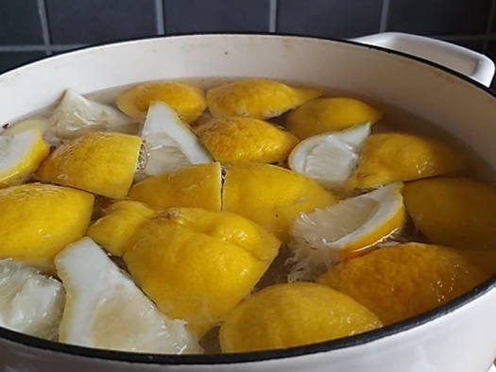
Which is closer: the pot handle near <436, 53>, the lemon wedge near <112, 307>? The lemon wedge
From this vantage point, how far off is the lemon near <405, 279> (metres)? 0.435 metres
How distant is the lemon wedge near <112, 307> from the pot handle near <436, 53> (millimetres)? 303 millimetres
